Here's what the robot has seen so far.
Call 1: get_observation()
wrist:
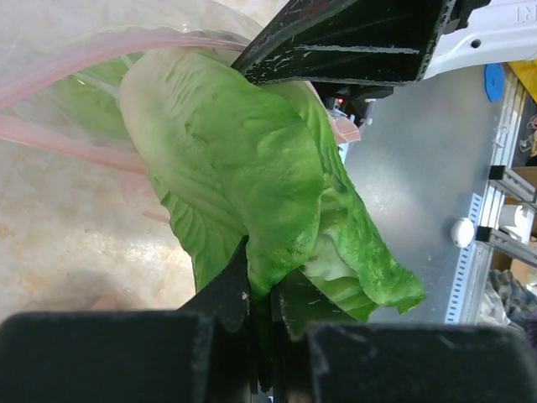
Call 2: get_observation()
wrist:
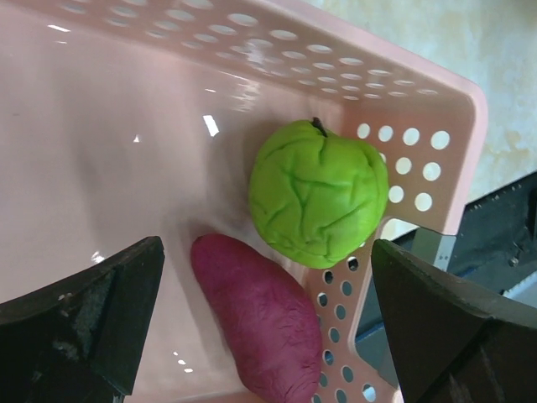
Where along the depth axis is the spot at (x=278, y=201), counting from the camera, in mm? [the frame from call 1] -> 102 millimeters.
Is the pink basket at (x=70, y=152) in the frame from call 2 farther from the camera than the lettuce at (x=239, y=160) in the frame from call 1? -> Yes.
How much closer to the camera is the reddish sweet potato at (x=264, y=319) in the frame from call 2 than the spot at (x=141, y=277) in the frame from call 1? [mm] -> 183 millimeters.
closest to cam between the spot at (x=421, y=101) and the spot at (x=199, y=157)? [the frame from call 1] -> The spot at (x=199, y=157).
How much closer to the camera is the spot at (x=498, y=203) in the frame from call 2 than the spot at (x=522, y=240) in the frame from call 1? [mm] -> 471 millimeters.
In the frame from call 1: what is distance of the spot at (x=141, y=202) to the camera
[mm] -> 353 millimeters.
